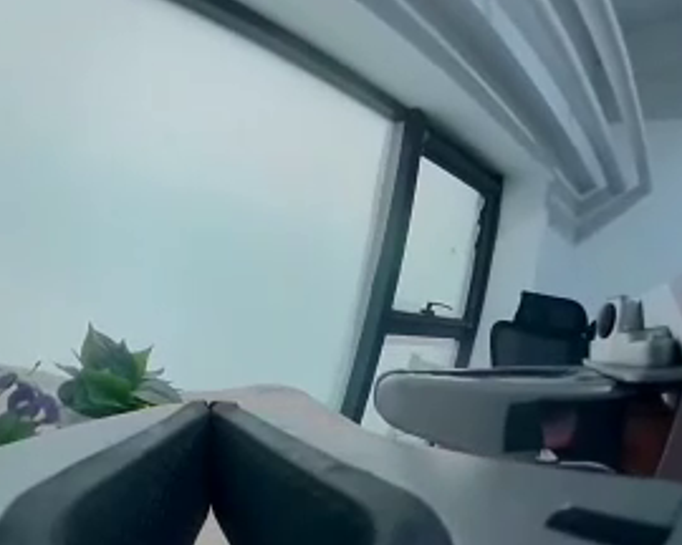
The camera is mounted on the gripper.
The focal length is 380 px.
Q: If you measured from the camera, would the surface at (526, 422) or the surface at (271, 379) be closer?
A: The surface at (526, 422).
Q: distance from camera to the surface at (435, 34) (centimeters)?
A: 125 cm.
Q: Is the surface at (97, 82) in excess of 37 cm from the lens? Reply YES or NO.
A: YES.
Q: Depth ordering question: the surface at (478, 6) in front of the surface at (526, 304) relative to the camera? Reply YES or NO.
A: YES.
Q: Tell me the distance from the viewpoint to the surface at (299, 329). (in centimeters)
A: 142 cm.
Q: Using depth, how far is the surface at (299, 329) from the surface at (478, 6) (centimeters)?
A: 131 cm.
